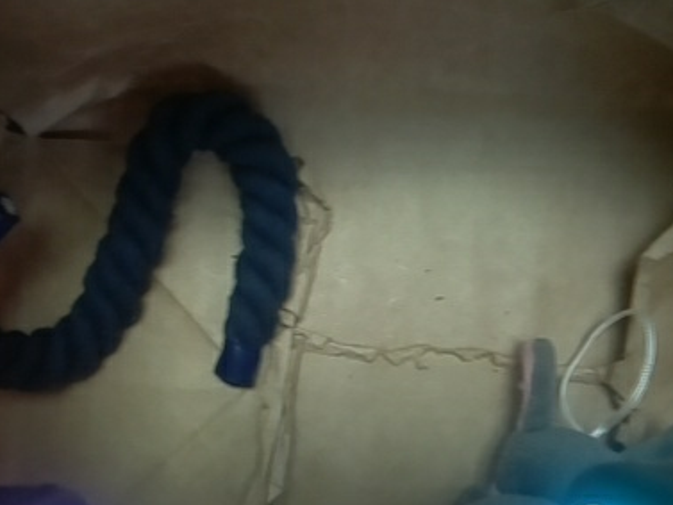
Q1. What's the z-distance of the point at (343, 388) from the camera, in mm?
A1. 177 mm.

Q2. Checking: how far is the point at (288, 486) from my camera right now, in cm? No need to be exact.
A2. 17 cm.

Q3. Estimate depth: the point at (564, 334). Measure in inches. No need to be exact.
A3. 7 in.

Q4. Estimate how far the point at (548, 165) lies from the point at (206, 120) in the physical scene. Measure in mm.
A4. 102 mm.

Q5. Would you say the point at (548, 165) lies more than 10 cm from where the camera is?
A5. Yes.

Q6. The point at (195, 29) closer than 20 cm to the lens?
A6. Yes.

